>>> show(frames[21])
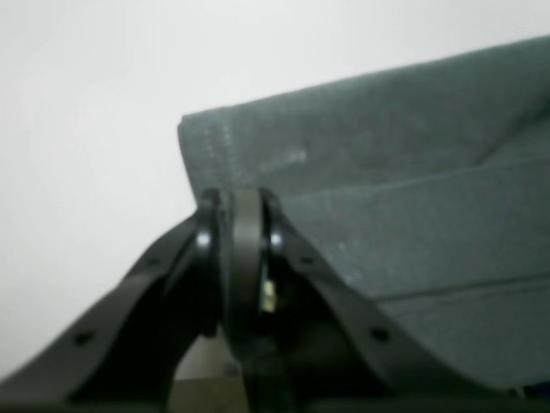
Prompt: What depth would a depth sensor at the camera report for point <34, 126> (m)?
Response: The camera is 0.138 metres from point <34, 126>.

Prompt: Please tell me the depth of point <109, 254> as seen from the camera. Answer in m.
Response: It's 0.161 metres away.

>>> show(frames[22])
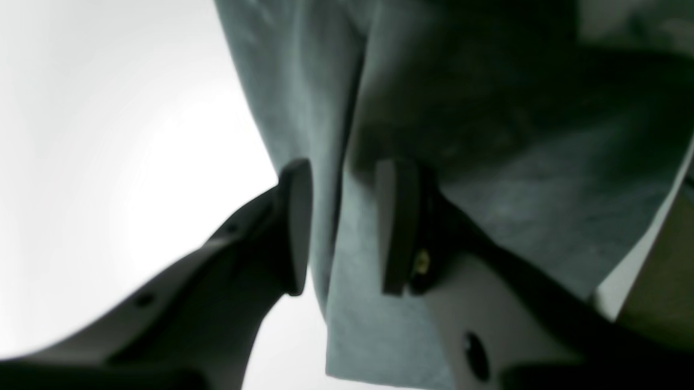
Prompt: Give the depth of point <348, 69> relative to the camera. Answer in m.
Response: About 0.123 metres.

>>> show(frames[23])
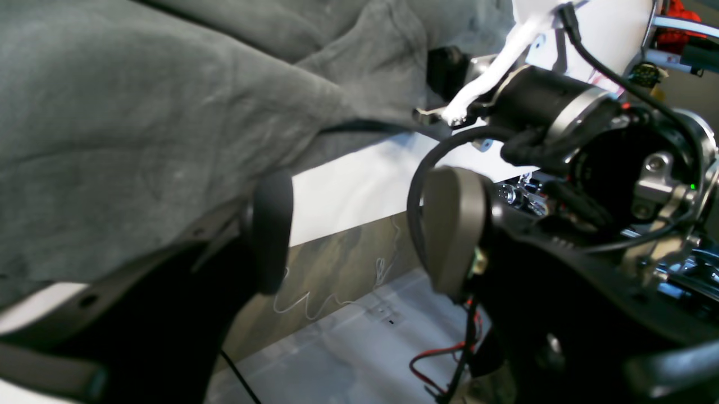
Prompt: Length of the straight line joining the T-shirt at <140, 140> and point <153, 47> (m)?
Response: roughly 0.041 metres

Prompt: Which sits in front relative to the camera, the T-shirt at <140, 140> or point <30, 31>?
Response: Point <30, 31> is nearer the lens.

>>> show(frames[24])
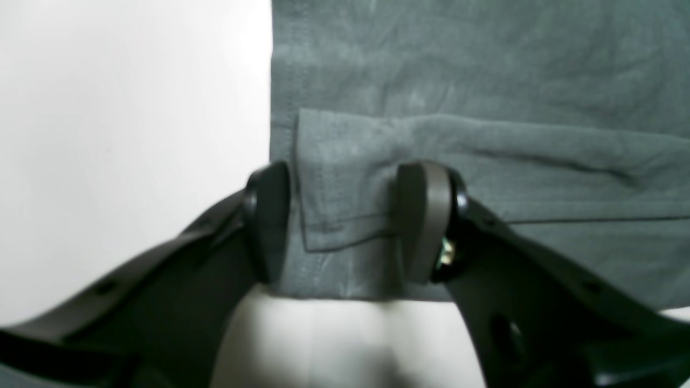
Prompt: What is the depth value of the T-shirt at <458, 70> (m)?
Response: About 0.140 metres.

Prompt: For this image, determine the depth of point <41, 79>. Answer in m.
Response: Roughly 0.136 metres from the viewpoint.

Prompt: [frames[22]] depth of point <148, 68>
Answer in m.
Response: It's 0.150 metres away.

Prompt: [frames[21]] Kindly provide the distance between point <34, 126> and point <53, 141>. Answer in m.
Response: That's roughly 0.009 metres.

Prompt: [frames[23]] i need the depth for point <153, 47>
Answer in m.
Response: It's roughly 0.125 metres from the lens.

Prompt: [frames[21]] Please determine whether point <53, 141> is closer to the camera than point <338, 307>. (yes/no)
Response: no

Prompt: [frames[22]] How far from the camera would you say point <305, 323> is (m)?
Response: Looks like 0.208 metres.

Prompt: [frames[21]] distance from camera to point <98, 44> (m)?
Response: Point <98, 44> sits about 0.125 metres away.

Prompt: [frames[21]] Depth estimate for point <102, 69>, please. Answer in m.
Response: 0.129 metres or so.

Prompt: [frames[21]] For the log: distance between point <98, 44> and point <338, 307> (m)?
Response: Close to 0.123 metres.

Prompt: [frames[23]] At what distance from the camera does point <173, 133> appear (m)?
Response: About 0.146 metres from the camera.

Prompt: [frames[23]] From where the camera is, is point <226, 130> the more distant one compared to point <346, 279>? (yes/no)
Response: no

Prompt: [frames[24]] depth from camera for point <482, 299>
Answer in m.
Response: Looks like 0.080 metres.

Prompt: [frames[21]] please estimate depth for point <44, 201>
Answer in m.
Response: Roughly 0.151 metres.

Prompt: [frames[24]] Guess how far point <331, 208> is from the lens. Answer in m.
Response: The camera is 0.123 metres from point <331, 208>.

